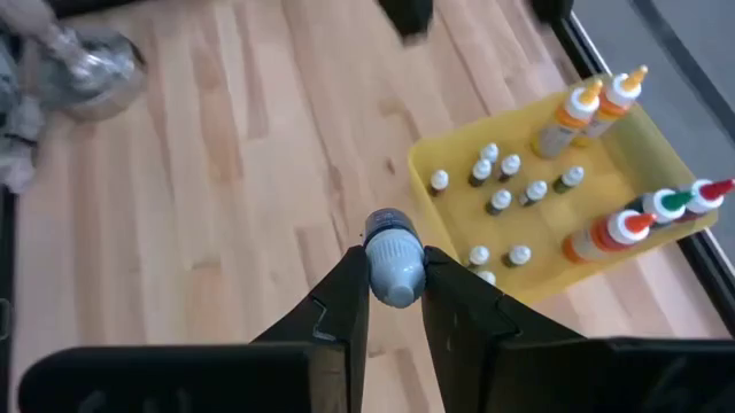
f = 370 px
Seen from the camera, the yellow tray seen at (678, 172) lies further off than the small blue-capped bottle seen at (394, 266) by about 28.7 centimeters.
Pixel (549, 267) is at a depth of 40.4 centimeters.
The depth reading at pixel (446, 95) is 48.3 centimeters.
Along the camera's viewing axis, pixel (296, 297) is 40.3 centimeters out.
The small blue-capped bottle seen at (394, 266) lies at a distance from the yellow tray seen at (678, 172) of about 43.1 centimeters.
